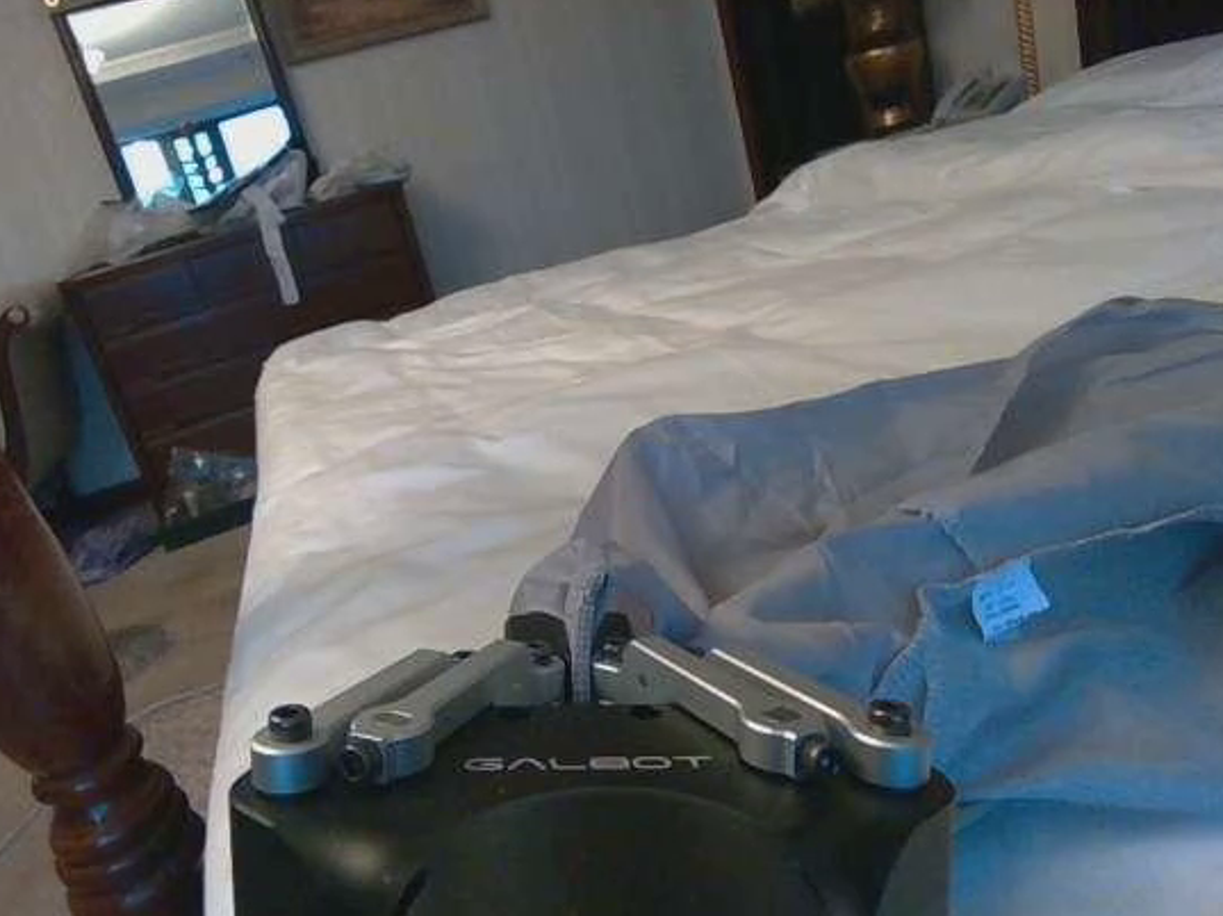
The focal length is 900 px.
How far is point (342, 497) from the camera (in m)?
0.75
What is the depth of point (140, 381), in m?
3.01
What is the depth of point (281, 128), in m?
3.40
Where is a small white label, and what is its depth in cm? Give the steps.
Pixel: (1010, 598)
Opposite edges: (992, 571), (1021, 628)
Apparent span = √((1021 − 992)² + (628 − 571)²) = 64 px
Physical span ≈ 2.0 cm
Depth = focal length × physical span ÷ apparent span = 900 × 2.0 ÷ 64 = 28.1 cm
